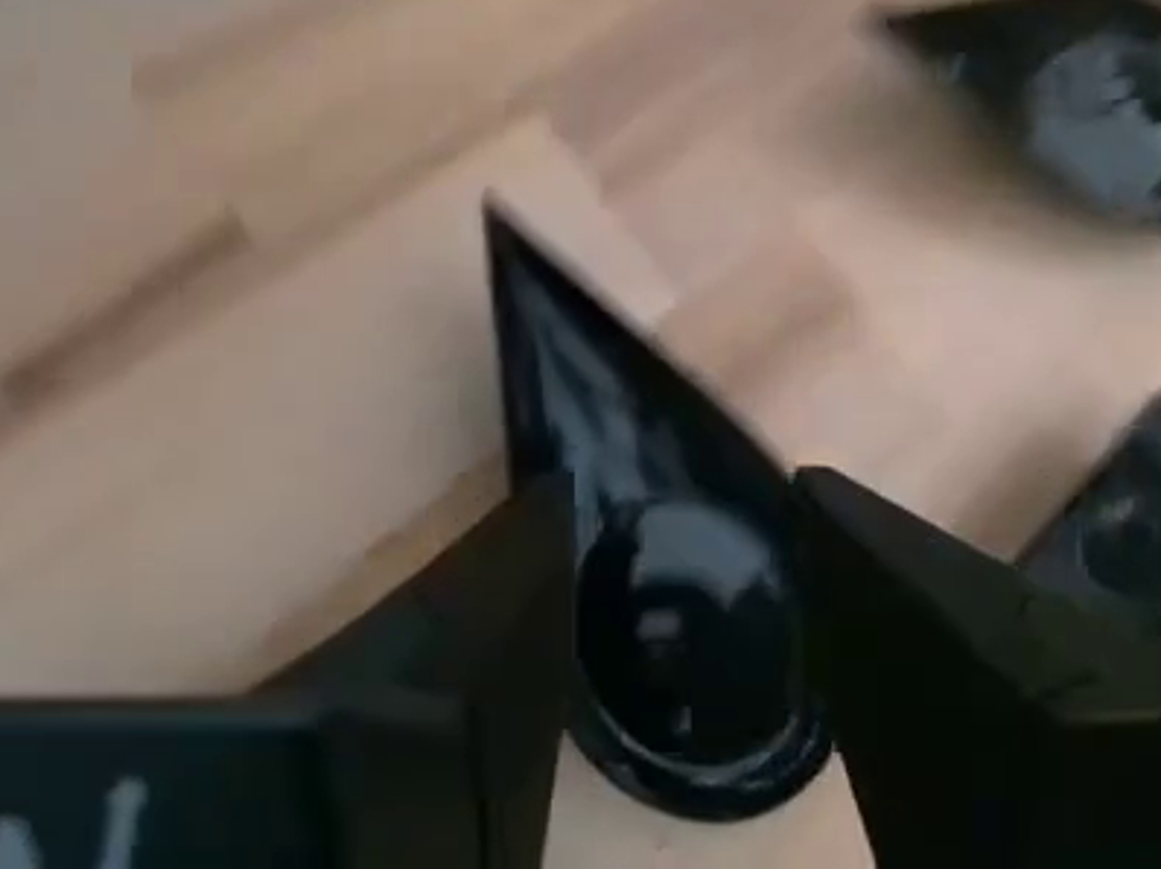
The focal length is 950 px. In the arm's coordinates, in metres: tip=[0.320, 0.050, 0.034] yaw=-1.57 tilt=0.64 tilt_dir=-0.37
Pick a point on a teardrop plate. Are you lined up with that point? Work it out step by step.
Teardrop plate: pixel (657, 622)
Spot straight below the gripper: (658, 524)
Offset right in the picture ≈ 0.000 m
Offset up in the picture ≈ -0.012 m
Picture right, in the arm's axes = (cos(yaw), sin(yaw)) = (cos(-1.57), sin(-1.57)) = (0.001, -1.000)
Picture up, in the arm's axes = (-sin(yaw), cos(yaw)) = (1.000, 0.001)
Move = offset right * picture right + offset up * picture up = 0.000 * (0.001, -1.000) + (-0.012) * (1.000, 0.001) = (-0.012, 0.000) m
Goal = tip + move = (0.320, 0.050) + (-0.012, 0.000) = (0.308, 0.050) m
Distance to move = sqrt((-0.012)^2 + 0.000^2) = 0.012 m
Lined up (within 0.02 m)? 0.012 < 0.02, so yes
